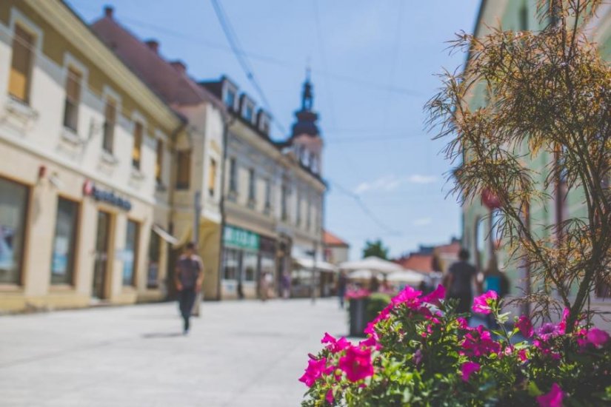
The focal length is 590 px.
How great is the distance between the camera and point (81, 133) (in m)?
15.6

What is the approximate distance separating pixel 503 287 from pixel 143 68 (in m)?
19.9

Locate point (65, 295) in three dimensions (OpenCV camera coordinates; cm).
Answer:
(-598, 230, 1460)

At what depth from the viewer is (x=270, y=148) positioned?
33406 millimetres

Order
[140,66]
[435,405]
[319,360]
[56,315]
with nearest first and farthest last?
[435,405], [319,360], [56,315], [140,66]

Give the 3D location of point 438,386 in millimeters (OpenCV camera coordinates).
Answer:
(409, 563, 1797)

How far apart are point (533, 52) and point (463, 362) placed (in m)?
1.22

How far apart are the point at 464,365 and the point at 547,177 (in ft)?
3.49

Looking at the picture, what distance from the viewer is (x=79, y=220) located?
15602 mm

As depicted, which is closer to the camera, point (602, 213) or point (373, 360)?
point (373, 360)

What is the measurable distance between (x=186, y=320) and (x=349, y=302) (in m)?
3.07

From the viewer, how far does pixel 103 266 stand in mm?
17609

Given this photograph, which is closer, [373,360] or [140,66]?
[373,360]

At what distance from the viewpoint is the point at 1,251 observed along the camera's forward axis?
39.4 feet

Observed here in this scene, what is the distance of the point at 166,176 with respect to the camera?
2322 cm

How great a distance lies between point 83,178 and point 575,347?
15.3m

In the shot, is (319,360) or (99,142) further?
(99,142)

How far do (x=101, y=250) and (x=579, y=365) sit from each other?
1715cm

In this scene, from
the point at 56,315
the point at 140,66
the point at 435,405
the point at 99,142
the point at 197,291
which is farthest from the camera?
the point at 140,66

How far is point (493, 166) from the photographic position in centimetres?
240

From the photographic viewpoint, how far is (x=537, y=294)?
8.14ft

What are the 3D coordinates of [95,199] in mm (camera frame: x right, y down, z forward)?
(-5873, -114, 16406)

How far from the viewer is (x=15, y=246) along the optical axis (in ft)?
41.2
